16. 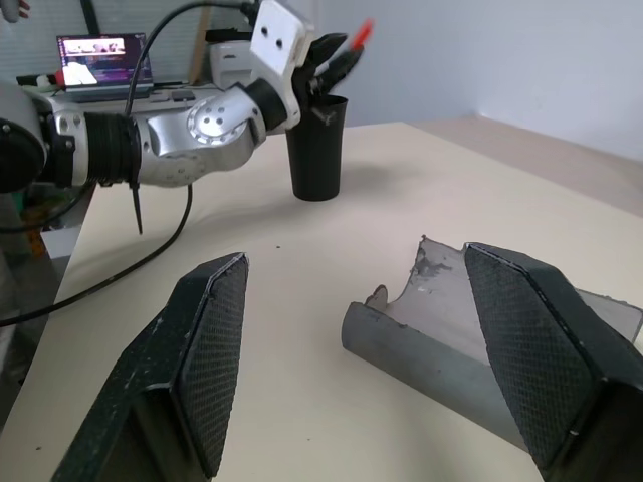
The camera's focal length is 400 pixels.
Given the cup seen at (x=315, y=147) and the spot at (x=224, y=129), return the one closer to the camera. I'd say the spot at (x=224, y=129).
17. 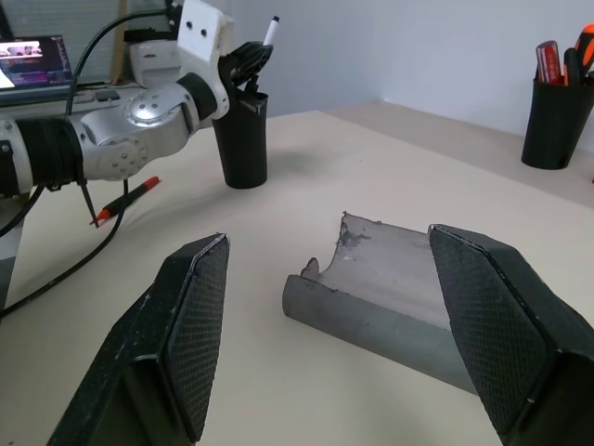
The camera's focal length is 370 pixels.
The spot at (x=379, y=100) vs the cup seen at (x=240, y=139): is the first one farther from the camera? yes
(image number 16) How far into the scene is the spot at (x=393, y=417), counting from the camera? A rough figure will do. Looks like 22 centimeters.
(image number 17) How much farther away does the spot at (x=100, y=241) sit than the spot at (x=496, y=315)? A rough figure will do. I'd say 32 centimeters.
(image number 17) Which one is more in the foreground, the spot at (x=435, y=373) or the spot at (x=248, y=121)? Going with the spot at (x=435, y=373).
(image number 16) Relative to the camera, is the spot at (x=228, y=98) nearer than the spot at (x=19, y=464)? no
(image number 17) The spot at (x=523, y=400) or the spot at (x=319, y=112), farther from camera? The spot at (x=319, y=112) is the farther one.
